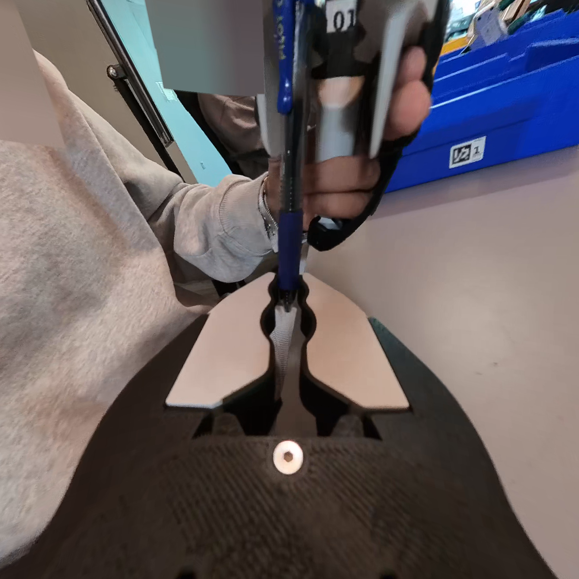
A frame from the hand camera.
Query: How much distance separates the camera from pixel (289, 296), in m? Round it.
Result: 0.13 metres.
Query: Which is the more faraway one, pixel (310, 528) or pixel (362, 188)?
Result: Pixel (362, 188).
Query: What's the range from the camera to pixel (35, 420), in m? Round it.
Result: 0.16 metres.
Query: please estimate depth for pixel (36, 526)
Use m. Round it.
Result: 0.13 metres.
Query: Which of these is closer to the viewer: pixel (41, 211) or pixel (548, 419)?
Result: Pixel (548, 419).
Query: how far away is pixel (36, 526) from pixel (362, 188)
Use m. Round it.
Result: 0.27 metres.
